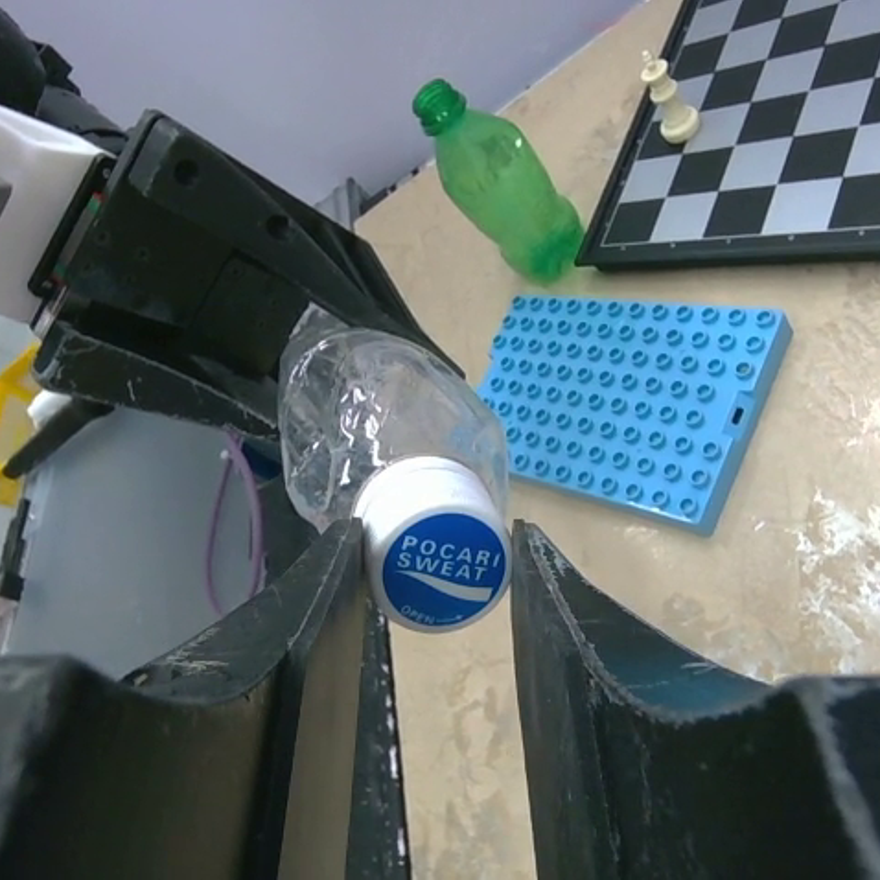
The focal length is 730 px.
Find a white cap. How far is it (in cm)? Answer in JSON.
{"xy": [435, 529], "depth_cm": 13.6}
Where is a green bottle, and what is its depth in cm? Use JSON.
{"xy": [492, 172], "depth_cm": 44.8}
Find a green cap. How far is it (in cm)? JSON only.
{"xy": [439, 105], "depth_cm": 42.2}
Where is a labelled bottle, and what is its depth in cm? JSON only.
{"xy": [393, 446], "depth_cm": 16.6}
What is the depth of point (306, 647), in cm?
8.4
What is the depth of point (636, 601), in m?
0.379
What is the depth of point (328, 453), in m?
0.182
